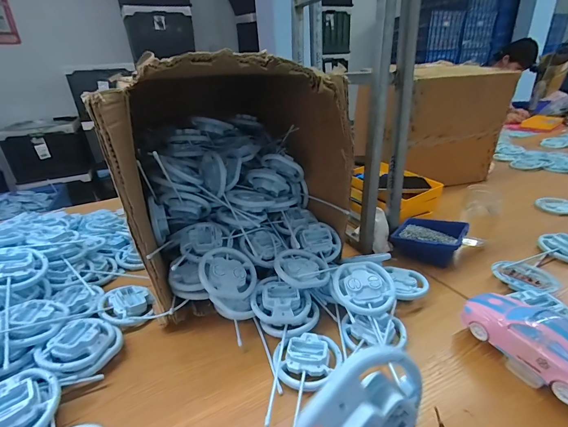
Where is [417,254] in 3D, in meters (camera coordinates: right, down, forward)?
(0.295, 0.091, 0.685)

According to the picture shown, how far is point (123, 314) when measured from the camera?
57.2cm

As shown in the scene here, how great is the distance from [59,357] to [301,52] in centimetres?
81.7

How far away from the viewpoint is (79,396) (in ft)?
1.479

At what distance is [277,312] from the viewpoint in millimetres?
517

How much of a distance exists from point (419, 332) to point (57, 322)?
0.627m

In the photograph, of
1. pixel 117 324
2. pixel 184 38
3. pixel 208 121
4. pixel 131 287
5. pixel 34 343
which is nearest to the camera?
pixel 34 343

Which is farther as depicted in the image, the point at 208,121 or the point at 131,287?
the point at 208,121

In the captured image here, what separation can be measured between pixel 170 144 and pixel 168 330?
1.300 feet

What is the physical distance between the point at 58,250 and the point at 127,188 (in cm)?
32.2

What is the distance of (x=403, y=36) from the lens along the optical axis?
21.81 inches

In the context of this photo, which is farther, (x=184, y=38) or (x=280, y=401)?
(x=184, y=38)

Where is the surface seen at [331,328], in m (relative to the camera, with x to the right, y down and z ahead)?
(0.081, 0.195, 0.531)

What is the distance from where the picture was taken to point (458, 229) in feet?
2.204

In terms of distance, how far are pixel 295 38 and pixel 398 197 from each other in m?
0.477

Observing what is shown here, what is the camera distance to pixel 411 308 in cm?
59.1

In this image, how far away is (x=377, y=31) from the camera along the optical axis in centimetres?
53.6

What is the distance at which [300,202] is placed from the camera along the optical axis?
2.476 ft

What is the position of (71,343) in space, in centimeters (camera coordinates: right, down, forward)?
(-32.6, 19.9, 47.7)

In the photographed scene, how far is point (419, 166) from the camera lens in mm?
1056

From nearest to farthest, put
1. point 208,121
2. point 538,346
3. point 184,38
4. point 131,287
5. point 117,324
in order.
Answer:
point 538,346 < point 117,324 < point 131,287 < point 208,121 < point 184,38

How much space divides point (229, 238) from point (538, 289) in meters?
0.572

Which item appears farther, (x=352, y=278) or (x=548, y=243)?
(x=548, y=243)
